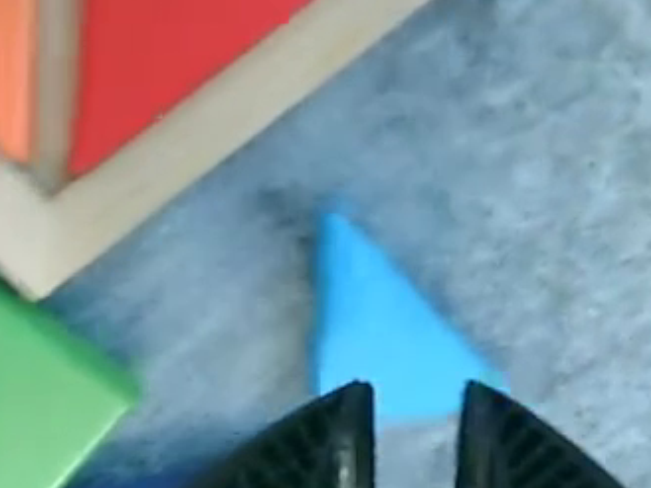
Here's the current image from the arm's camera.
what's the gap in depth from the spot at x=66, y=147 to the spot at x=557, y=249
23 millimetres
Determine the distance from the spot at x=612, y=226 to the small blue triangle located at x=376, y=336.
45 millimetres
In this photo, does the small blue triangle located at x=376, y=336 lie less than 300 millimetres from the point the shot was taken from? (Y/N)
Y
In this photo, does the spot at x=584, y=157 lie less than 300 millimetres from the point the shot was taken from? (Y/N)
Y
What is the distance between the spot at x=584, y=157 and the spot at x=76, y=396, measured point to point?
85 millimetres
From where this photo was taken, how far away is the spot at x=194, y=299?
138 millimetres
